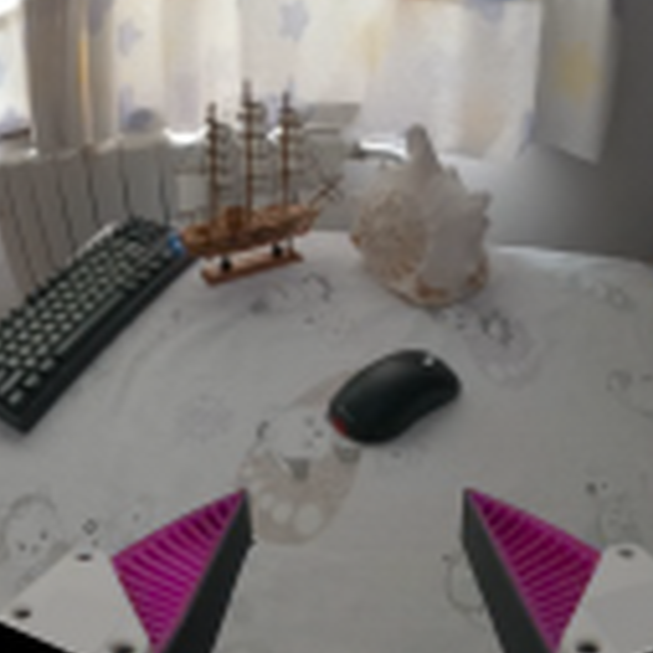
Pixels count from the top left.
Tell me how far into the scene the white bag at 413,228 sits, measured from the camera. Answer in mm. 499 mm
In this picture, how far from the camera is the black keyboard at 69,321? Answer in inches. 16.4 in
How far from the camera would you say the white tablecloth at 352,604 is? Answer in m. 0.249 m
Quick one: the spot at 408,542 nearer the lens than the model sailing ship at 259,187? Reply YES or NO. YES
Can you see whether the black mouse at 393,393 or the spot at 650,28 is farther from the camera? the spot at 650,28
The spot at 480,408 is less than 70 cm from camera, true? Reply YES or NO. YES
